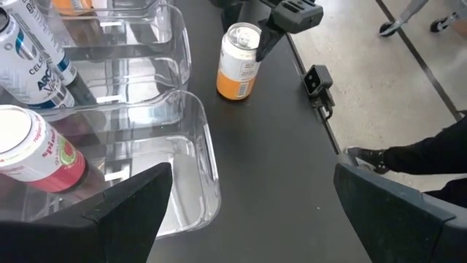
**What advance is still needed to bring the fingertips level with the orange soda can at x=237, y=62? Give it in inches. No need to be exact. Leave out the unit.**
10

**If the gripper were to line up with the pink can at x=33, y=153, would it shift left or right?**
left

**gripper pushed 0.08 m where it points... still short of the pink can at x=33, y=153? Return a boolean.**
true

